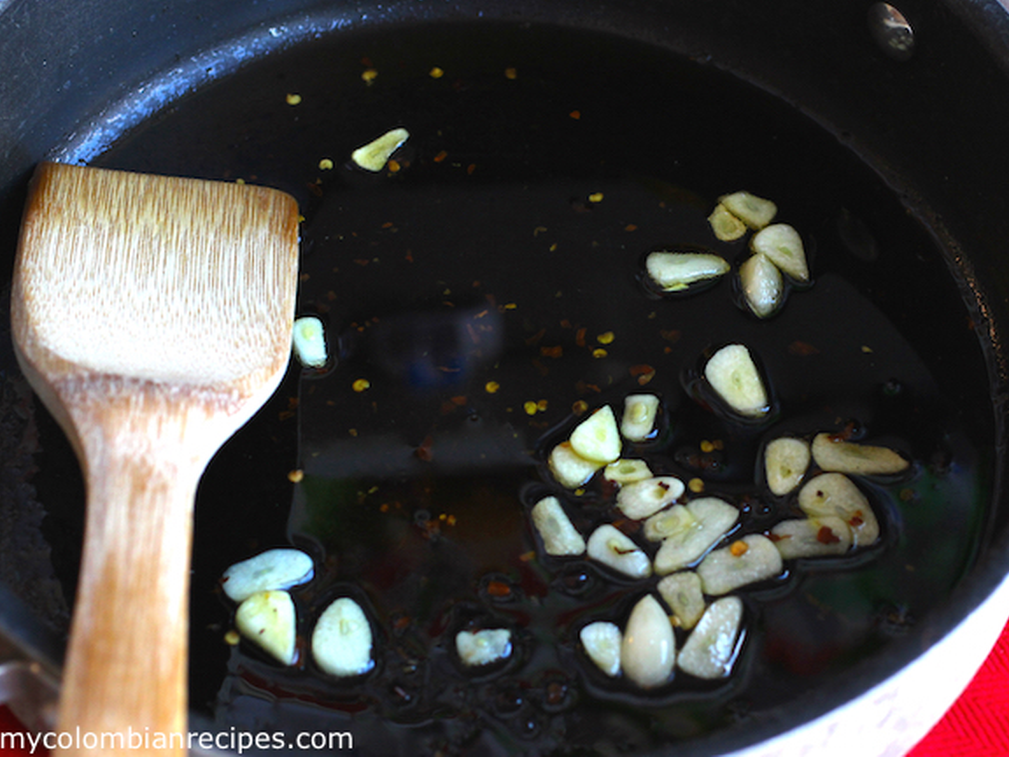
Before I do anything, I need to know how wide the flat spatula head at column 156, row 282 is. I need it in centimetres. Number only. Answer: 6.3
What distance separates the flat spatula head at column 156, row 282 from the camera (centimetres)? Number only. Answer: 34.2
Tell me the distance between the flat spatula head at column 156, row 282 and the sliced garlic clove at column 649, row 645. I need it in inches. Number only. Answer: 5.4
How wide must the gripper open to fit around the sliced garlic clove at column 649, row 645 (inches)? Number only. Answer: 0.5
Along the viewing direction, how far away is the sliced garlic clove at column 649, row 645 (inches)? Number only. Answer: 12.6
